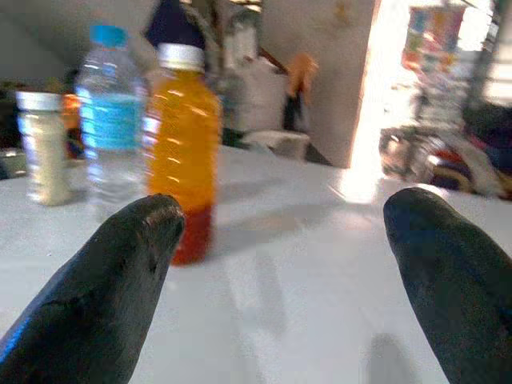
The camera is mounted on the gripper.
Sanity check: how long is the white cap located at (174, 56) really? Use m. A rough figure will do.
It's 0.04 m long.
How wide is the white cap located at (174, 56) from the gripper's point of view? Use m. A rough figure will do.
Maybe 0.02 m.
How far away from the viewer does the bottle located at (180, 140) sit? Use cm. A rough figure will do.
It's roughly 26 cm from the lens.
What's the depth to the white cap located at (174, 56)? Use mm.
Its depth is about 255 mm.
